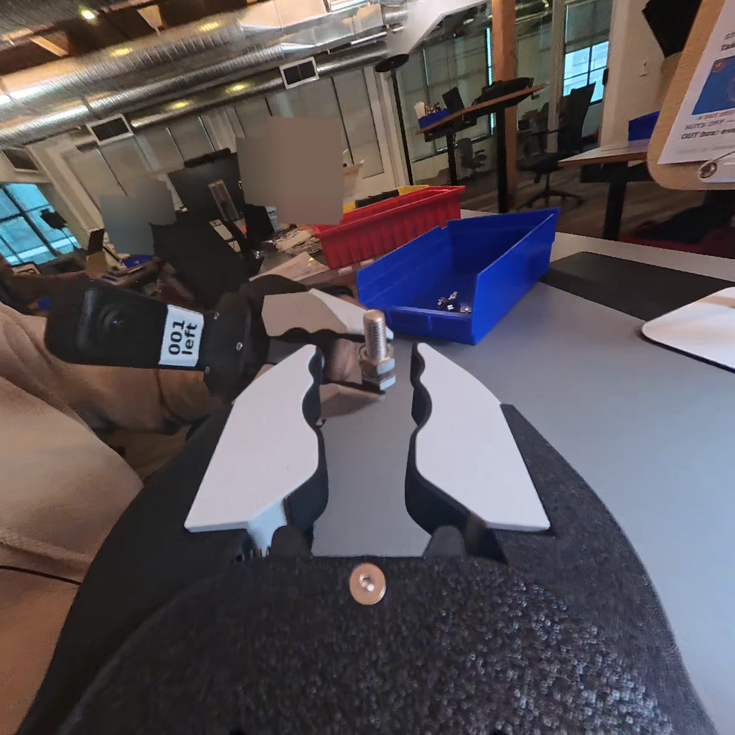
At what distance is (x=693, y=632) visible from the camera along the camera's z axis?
0.519 feet

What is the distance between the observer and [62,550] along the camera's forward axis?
0.688 feet

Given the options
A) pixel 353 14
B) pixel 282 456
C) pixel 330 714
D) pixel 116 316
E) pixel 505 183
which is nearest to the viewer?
pixel 330 714

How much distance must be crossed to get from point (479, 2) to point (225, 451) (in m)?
6.65

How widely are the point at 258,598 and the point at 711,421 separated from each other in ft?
1.17

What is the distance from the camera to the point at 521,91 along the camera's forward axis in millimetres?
2589

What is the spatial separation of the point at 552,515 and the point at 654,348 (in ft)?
1.26

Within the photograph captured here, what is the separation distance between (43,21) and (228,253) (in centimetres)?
327.3

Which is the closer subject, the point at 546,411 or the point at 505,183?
the point at 546,411

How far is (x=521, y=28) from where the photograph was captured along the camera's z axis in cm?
459.2

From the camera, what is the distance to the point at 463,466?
7.4 cm

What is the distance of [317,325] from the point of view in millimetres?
167

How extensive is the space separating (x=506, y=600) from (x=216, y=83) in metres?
6.99

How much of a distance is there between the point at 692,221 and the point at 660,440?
7.268 ft

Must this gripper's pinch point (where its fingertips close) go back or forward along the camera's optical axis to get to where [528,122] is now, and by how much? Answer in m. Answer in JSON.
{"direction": "forward", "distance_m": 4.663}

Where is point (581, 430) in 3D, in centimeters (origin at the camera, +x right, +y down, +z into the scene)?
(18.9, 5.6, 27.2)

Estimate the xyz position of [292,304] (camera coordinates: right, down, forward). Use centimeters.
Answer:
(-4.4, -3.7, 18.2)

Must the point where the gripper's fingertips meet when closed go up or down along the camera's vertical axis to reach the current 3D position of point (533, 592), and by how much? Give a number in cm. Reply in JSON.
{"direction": "down", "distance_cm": 4.4}

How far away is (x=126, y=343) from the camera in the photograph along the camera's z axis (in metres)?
0.17

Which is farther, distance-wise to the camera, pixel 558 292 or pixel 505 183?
pixel 505 183

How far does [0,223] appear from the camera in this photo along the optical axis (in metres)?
4.96

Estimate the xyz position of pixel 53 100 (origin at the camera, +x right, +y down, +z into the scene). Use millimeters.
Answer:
(-4040, -3444, 3971)

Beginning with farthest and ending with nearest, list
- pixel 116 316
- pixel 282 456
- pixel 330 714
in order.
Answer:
pixel 116 316, pixel 282 456, pixel 330 714

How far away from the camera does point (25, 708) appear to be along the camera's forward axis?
15.4 cm

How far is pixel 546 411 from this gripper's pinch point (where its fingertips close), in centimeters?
23.9

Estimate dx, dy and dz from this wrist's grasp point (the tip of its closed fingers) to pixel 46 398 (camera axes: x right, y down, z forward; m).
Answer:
(-0.308, 0.038, 0.152)

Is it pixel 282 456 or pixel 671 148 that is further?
pixel 671 148
